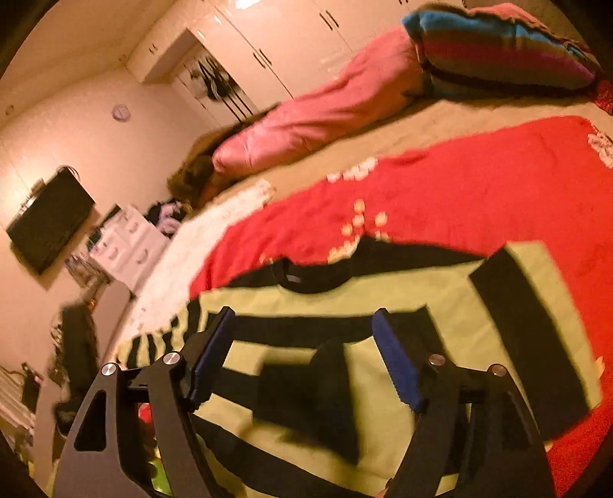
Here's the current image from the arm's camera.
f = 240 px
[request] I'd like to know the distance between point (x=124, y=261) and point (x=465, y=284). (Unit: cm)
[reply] Approximately 177.5 centimeters.
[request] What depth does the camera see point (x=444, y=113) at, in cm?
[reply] It's roughly 41.0 centimeters from the lens.
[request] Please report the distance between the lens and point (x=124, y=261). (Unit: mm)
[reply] About 1276 millimeters from the camera.
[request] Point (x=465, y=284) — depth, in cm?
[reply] I'd estimate 16.8 centimeters.
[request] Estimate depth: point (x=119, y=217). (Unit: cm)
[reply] Estimated at 131.0 centimeters.
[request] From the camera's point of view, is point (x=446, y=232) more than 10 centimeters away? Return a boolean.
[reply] True
